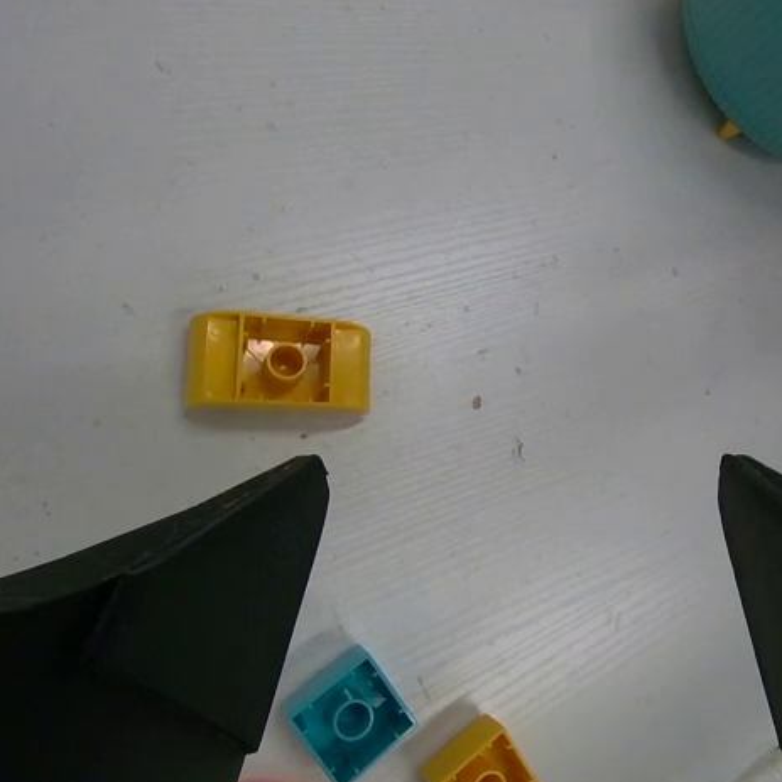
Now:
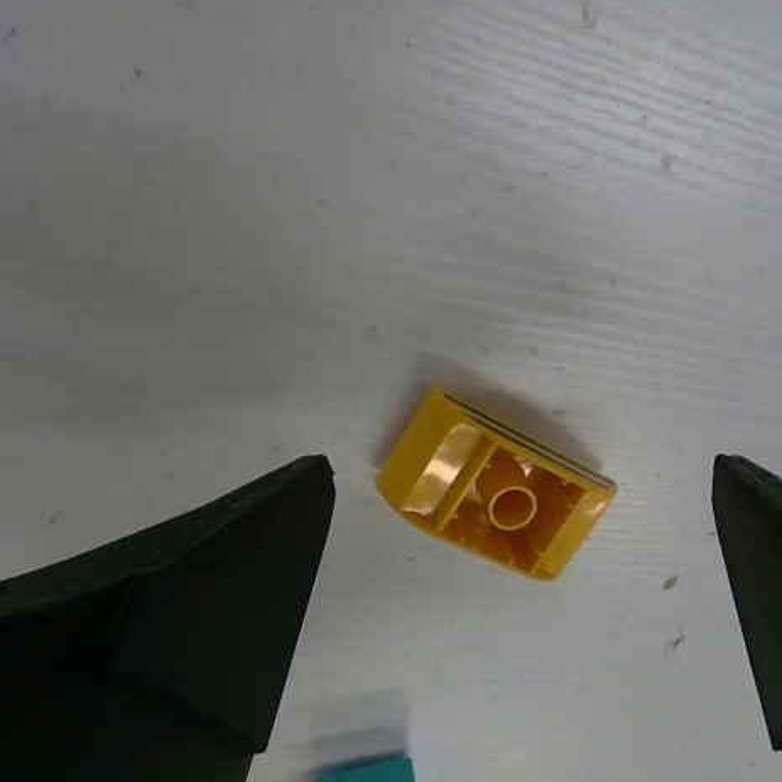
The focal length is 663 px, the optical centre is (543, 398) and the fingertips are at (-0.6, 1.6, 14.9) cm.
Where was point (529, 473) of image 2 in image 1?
[282, 328]
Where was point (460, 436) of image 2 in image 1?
[216, 323]
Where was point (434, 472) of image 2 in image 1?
[212, 356]
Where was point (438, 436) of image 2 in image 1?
[202, 333]
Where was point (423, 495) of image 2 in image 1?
[213, 378]
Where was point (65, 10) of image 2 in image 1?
out of view
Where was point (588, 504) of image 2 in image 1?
[345, 339]
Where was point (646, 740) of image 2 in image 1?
[556, 547]
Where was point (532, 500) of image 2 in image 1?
[298, 350]
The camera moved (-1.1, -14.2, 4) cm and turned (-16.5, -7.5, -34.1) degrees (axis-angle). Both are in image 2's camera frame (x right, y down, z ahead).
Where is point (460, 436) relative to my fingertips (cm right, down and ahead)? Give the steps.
Match in image 1: (216, 323)
Lens distortion: small
Without the rotation = (216, 323) rotated by (16.5, 7.5, 34.1) degrees = (443, -26)
Shift in y = -26 − 436 = -462 px
Pixels from centre = -26 − 398 = -424 px
Depth = (focal length × move down − pixels from centre × move ahead) ÷ shift = (663 × (-14.2) − (-424) × 4) ÷ (-462) = (-9414.6 − (-1696)) ÷ (-462) = -7718.6 ÷ (-462) = 16.7 cm
Right of the camera = (x − centre x) × depth ÷ focal length = (460 − 543) × 16.7 ÷ 663 = -2.1 cm
Down from the camera = (y − centre y) × depth ÷ focal length = (436 − 398) × 16.7 ÷ 663 = 1.0 cm
Offset = (right, down, depth) − fingertips = (-2.1, 1.0, 16.7) − (-0.6, 1.6, 14.9) = (-1.5, -0.6, 1.8) cm
Between the fingers? no
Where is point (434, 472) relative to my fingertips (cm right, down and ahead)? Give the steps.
Match in image 1: (212, 356)
Lens distortion: small
Without the rotation = (212, 356) rotated by (16.5, 7.5, 34.1) degrees = (423, 6)
Shift in y = 6 − 472 = -466 px
Pixels from centre = 6 − 398 = -392 px
Depth = (focal length × move down − pixels from centre × move ahead) ÷ shift = (663 × (-14.2) − (-392) × 4) ÷ (-466) = (-9414.6 − (-1568)) ÷ (-466) = -7846.6 ÷ (-466) = 16.8 cm
Right of the camera = (x − centre x) × depth ÷ focal length = (434 − 543) × 16.8 ÷ 663 = -2.8 cm
Down from the camera = (y − centre y) × depth ÷ focal length = (472 − 398) × 16.8 ÷ 663 = 1.9 cm
Offset = (right, down, depth) − fingertips = (-2.8, 1.9, 16.8) − (-0.6, 1.6, 14.9) = (-2.2, 0.3, 1.9) cm
Between the fingers? maybe
